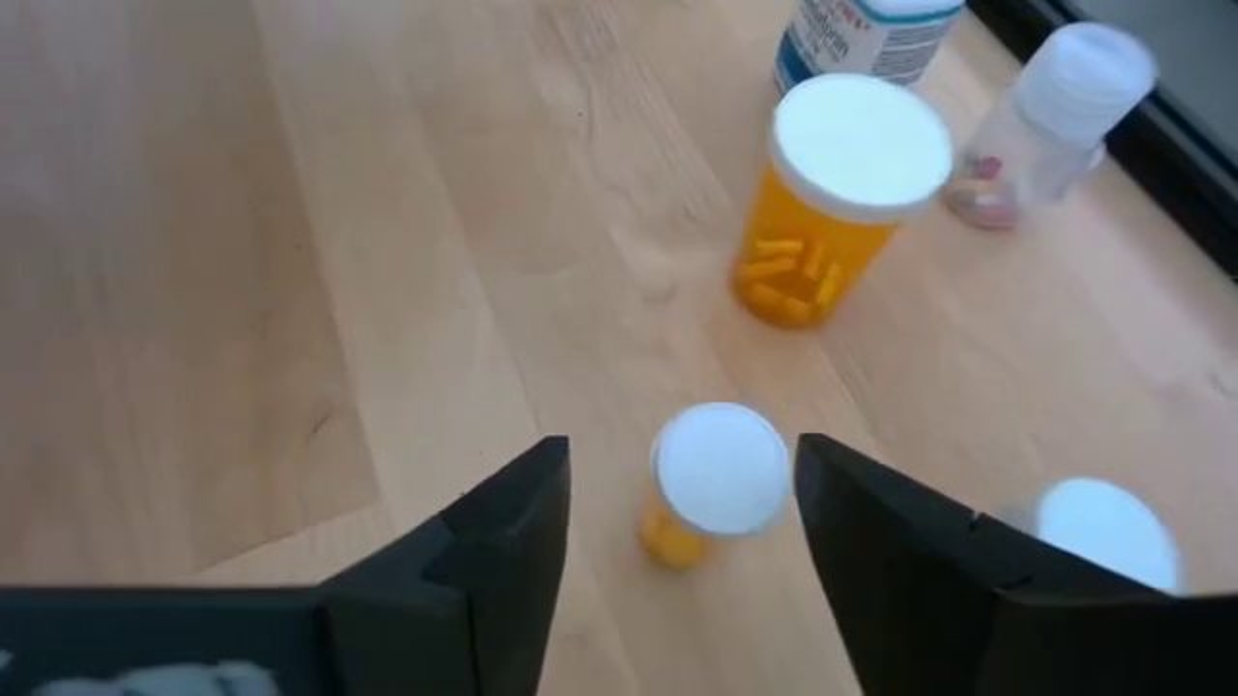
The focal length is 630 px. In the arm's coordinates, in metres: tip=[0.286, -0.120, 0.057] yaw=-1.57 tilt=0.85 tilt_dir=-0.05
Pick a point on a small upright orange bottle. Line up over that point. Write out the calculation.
Small upright orange bottle: at (714, 480)
Where the gripper would land: (676, 469)
Gap right in the image: about 0.007 m
Gap up in the image: about -0.002 m
Image right, in the arm's axes = (cos(yaw), sin(yaw)) = (cos(-1.57), sin(-1.57)) = (0.001, -1.000)
Image up, in the arm's axes = (-sin(yaw), cos(yaw)) = (1.000, 0.001)
Move = gap right * image right + gap up * image up = 0.007 * (0.001, -1.000) + (-0.002) * (1.000, 0.001) = (-0.002, -0.007) m
Target = tip + move = (0.286, -0.120) + (-0.002, -0.007) = (0.284, -0.127) m
Distance to move = sqrt((-0.002)^2 + (-0.007)^2) = 0.007 m
Lined up already (within 0.02 m)? 0.007 < 0.02, so yes
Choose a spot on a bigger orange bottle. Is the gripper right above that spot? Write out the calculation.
Bigger orange bottle: at (834, 194)
Where the gripper would land: (676, 469)
Gap right in the image: about 0.039 m
Gap up in the image: about 0.065 m
Image right, in the arm's axes = (cos(yaw), sin(yaw)) = (cos(-1.57), sin(-1.57)) = (0.001, -1.000)
Image up, in the arm's axes = (-sin(yaw), cos(yaw)) = (1.000, 0.001)
Move = gap right * image right + gap up * image up = 0.039 * (0.001, -1.000) + 0.065 * (1.000, 0.001) = (0.065, -0.039) m
Target = tip + move = (0.286, -0.120) + (0.065, -0.039) = (0.351, -0.159) m
Distance to move = sqrt(0.065^2 + (-0.039)^2) = 0.076 m
Lined up (within 0.02 m)? 0.076 >= 0.02, so no
